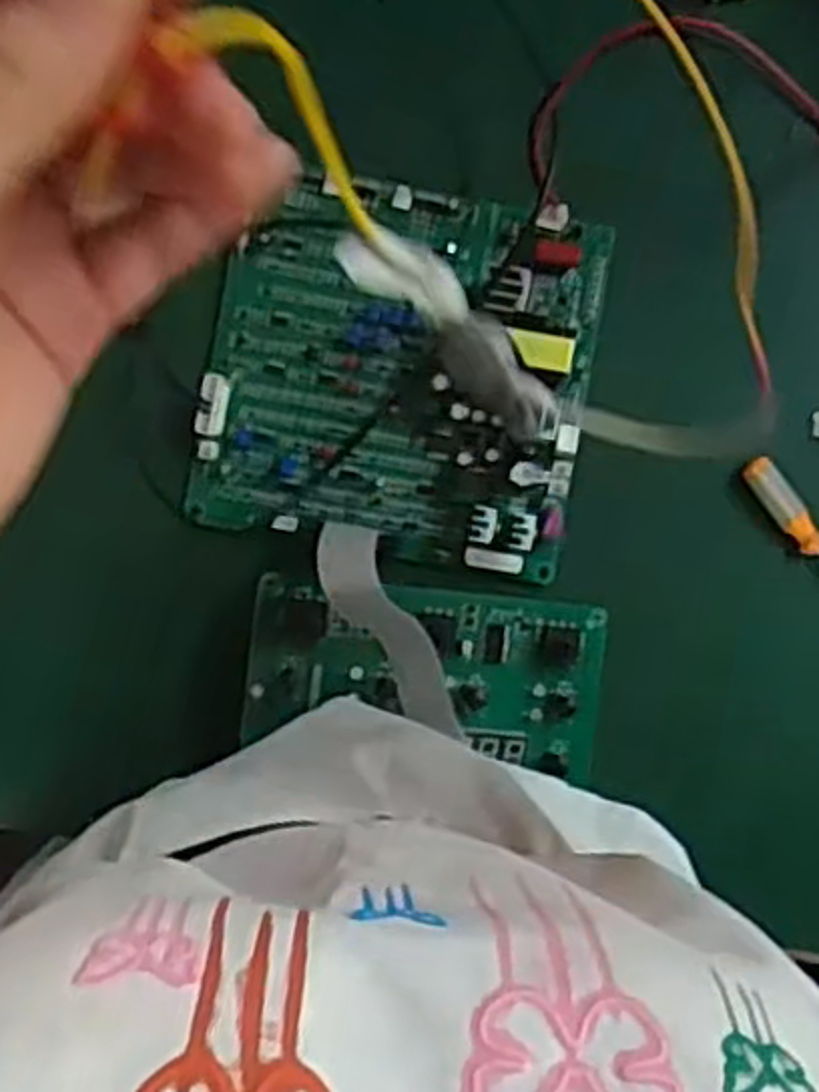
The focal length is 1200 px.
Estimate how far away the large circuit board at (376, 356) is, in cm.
56.0
